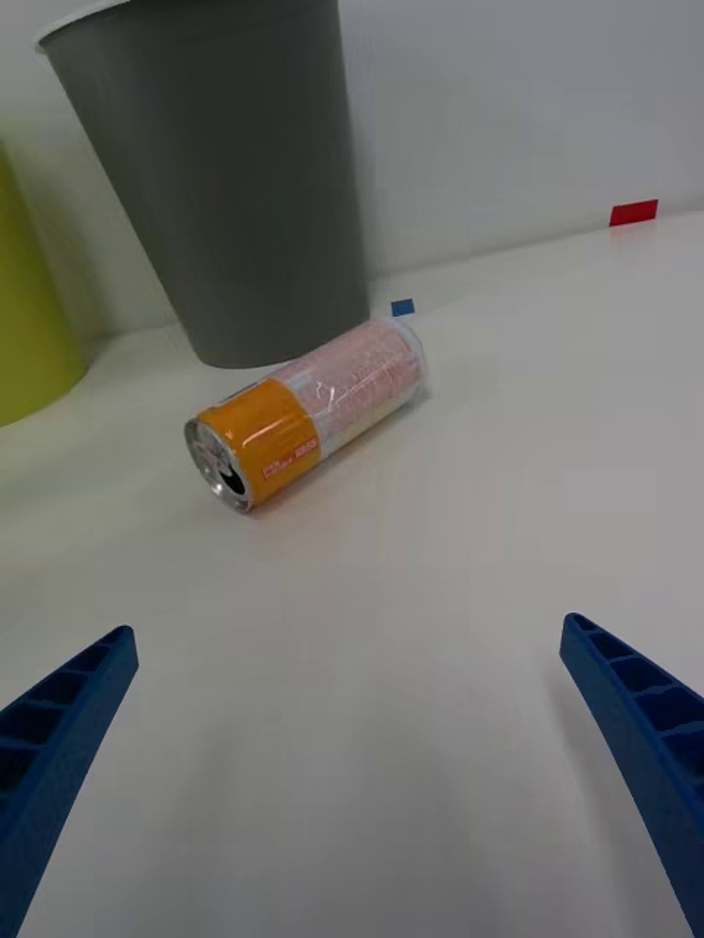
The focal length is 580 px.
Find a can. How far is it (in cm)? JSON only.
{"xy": [310, 415], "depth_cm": 27.8}
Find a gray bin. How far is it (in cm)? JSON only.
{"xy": [235, 175], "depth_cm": 36.3}
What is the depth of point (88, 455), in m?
0.382
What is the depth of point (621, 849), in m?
0.139
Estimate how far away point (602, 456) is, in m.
0.267
